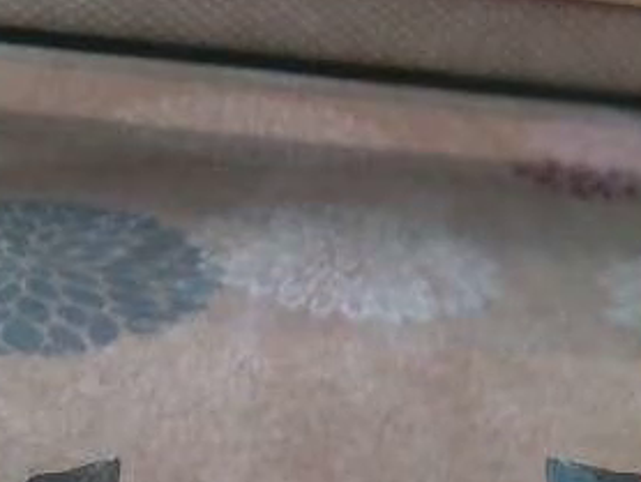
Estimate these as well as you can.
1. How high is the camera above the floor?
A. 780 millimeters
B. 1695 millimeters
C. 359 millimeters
C. 359 millimeters
